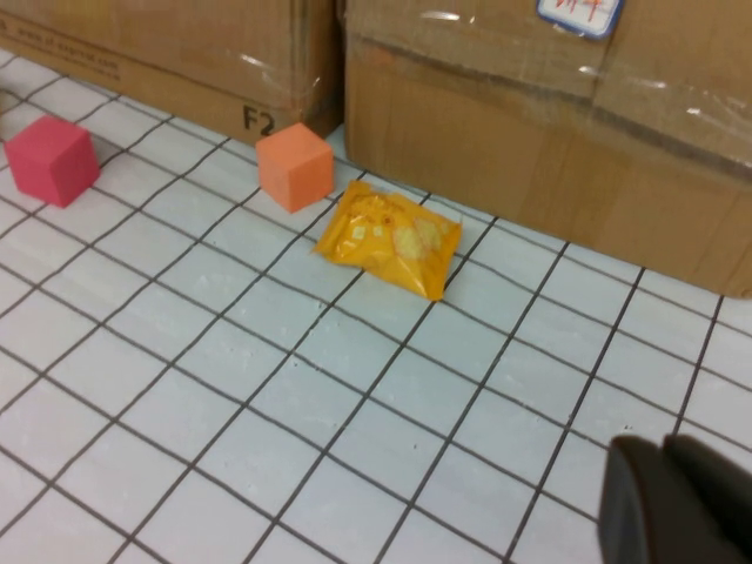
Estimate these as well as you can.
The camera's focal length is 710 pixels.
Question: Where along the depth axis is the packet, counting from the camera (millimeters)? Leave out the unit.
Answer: 402

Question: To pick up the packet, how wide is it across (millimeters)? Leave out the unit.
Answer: 48

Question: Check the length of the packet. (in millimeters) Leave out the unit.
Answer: 73

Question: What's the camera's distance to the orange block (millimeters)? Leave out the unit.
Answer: 426

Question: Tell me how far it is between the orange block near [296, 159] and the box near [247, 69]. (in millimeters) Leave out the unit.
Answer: 62

